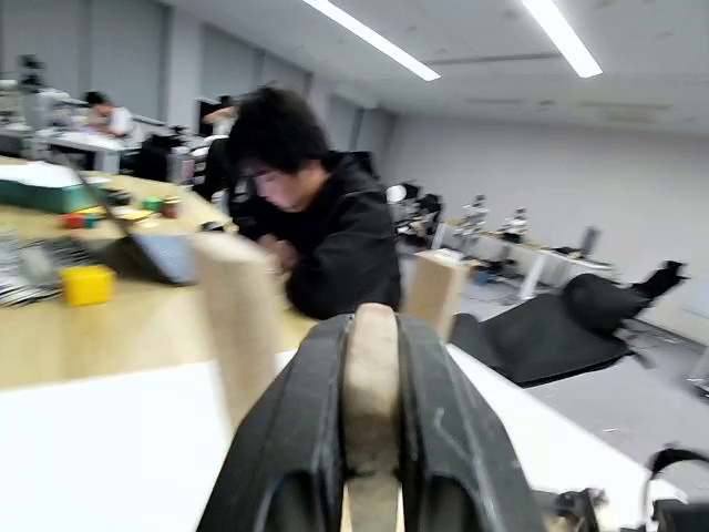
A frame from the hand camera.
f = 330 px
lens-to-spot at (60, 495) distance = 0.25 m.
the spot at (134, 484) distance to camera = 0.27 m.
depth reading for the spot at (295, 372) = 0.07 m.
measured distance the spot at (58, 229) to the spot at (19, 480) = 0.68 m.
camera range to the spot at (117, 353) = 0.43 m.
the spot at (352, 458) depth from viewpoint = 0.07 m.
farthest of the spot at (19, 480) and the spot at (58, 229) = The spot at (58, 229).
